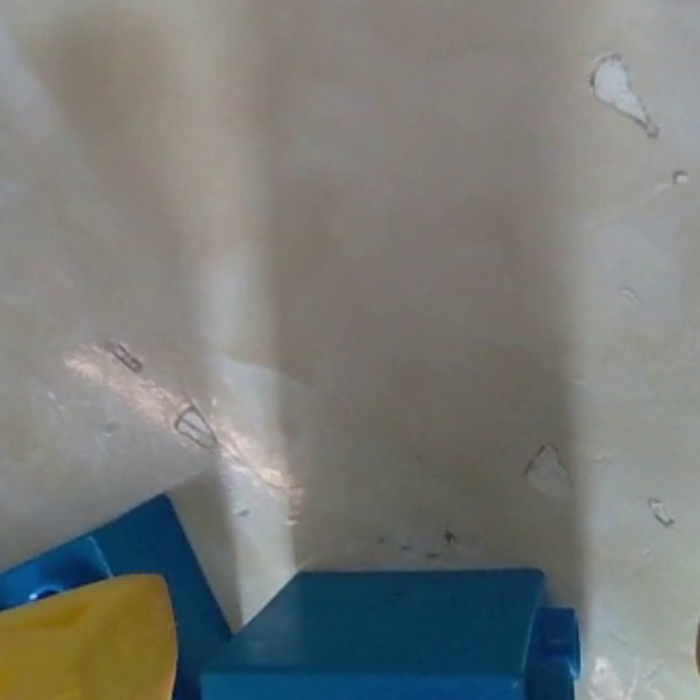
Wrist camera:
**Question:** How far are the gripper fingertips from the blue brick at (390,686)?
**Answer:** roughly 0.9cm

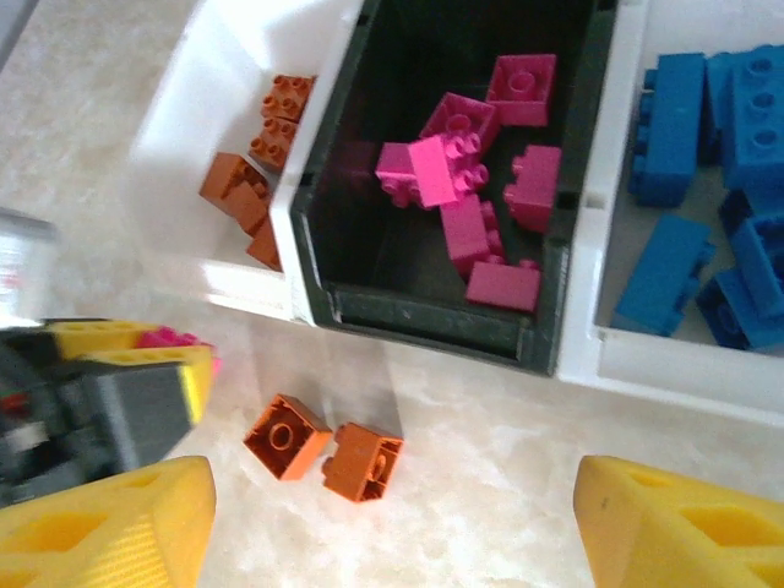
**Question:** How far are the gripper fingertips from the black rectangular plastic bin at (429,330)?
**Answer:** roughly 13.2cm

